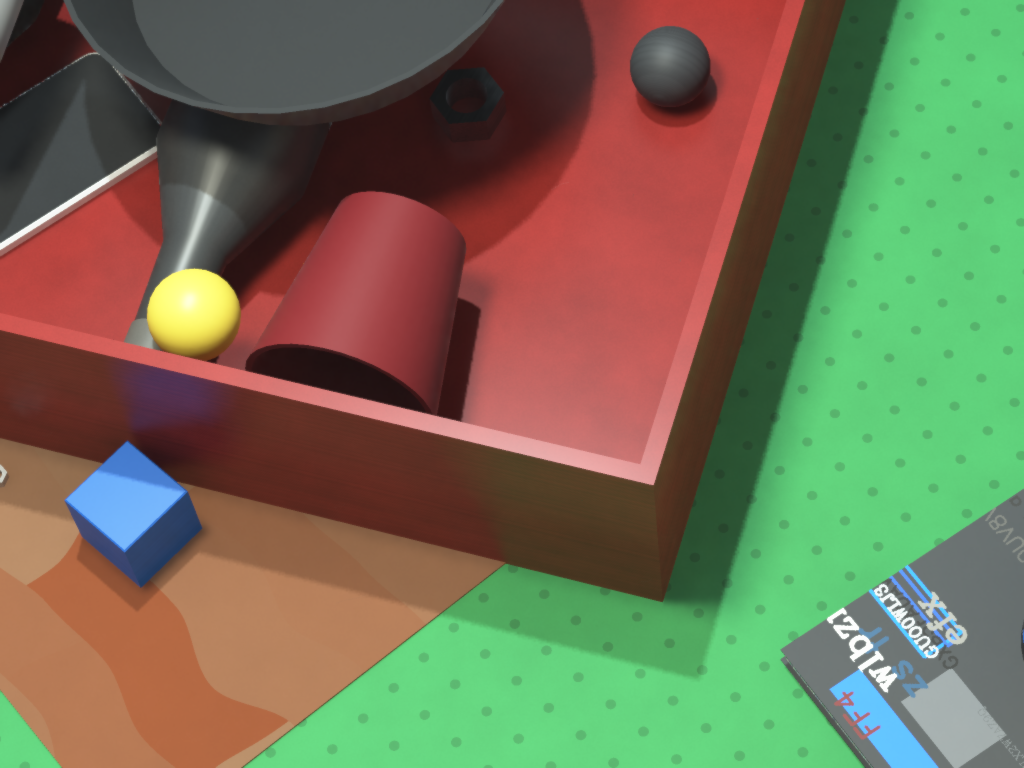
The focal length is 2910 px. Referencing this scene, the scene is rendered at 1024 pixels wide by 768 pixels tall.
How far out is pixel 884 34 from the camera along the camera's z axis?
4.799 feet

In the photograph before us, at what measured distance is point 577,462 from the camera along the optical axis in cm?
122.7

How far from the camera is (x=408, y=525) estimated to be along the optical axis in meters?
1.335

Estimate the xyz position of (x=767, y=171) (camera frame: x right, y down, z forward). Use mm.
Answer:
(117, -98, 1338)

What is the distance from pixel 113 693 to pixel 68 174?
0.277m

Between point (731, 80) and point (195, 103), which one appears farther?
point (731, 80)

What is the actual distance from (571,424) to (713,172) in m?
0.154

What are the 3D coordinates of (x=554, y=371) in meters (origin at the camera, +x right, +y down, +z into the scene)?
(0.020, -0.006, 1.382)

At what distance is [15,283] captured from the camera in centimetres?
142.9

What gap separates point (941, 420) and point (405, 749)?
0.962 feet

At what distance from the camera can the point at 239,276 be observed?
142.1cm

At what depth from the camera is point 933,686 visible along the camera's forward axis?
1.282 meters

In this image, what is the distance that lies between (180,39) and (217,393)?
0.213 meters

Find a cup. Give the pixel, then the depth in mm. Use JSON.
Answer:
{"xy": [370, 305], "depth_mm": 1308}

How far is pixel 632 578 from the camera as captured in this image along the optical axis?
1.311m

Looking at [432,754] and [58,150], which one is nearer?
[432,754]

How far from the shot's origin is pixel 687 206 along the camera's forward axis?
55.91 inches

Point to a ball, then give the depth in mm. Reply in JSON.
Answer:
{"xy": [194, 314], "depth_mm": 1313}
